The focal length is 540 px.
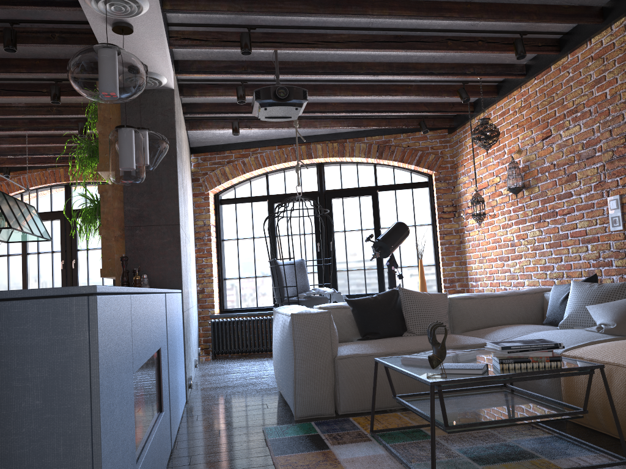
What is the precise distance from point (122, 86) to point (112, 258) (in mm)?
2005

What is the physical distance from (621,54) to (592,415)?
2.67 meters

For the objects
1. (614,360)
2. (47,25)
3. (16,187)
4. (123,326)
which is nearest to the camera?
(123,326)

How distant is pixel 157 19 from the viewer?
3160 mm

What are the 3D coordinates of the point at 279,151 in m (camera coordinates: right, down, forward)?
(-0.43, -1.11, 6.97)

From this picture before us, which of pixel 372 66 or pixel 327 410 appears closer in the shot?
pixel 327 410

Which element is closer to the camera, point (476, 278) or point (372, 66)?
point (372, 66)

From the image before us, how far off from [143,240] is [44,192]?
4455 mm

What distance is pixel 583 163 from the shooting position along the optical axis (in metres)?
4.36

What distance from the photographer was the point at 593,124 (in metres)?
4.23

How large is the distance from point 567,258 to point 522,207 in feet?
2.60

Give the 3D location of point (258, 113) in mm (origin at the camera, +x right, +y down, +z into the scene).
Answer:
(-436, -996, 4322)

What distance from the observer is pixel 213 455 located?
2.70 m

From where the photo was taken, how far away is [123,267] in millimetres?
3903

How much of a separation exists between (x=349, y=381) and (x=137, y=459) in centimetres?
176

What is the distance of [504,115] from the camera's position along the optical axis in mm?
5490

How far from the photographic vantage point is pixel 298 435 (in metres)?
2.93

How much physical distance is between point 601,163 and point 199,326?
194 inches

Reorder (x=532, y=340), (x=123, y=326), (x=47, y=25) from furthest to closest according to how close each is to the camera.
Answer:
(x=47, y=25), (x=532, y=340), (x=123, y=326)

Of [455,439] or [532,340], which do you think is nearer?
[532,340]

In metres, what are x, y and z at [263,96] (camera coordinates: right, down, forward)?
(-0.37, -1.06, 4.05)

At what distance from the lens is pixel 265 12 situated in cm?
355

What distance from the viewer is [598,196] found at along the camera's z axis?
4203mm
